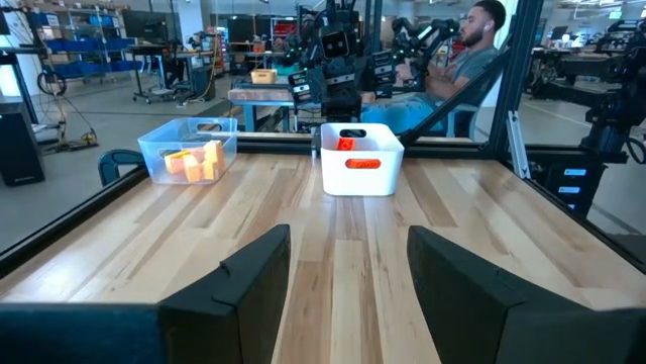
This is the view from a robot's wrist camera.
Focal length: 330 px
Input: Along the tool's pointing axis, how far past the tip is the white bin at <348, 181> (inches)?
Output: approximately 16.7 inches
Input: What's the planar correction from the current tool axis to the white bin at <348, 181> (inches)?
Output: right: 1.1 inches, then down: 5.0 inches
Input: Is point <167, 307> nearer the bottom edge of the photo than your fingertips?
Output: yes
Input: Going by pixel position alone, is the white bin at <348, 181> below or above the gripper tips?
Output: above
